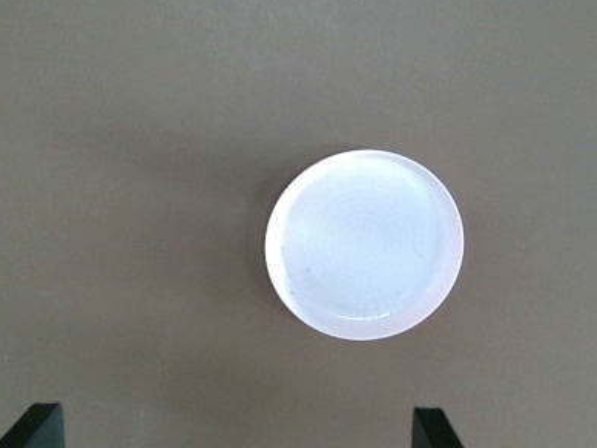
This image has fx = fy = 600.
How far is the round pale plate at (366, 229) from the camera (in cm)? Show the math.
True span ≈ 18.4 cm
Edge pixels: (266, 245), (462, 245)
Span in the image = 462 − 266 = 196 px
Distance from the camera = focal length × true span / span in the image = 600 × 18.4 / 196 = 56.3 cm
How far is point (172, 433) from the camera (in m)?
0.62
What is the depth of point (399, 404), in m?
0.61
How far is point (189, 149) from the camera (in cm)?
55.2
